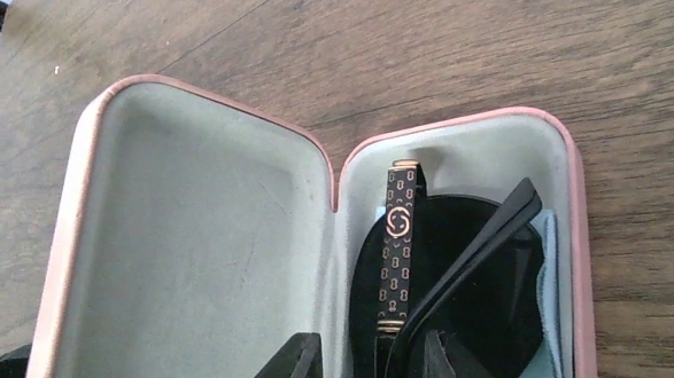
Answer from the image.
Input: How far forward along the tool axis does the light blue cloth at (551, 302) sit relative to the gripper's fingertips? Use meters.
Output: About 0.008 meters
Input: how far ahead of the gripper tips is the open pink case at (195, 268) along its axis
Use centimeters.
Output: About 2.1 centimeters
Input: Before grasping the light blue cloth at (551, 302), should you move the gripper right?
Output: Yes
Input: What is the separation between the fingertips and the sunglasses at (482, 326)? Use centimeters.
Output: About 3.1 centimeters
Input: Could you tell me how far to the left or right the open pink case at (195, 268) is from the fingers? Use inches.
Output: Left 1.7 inches
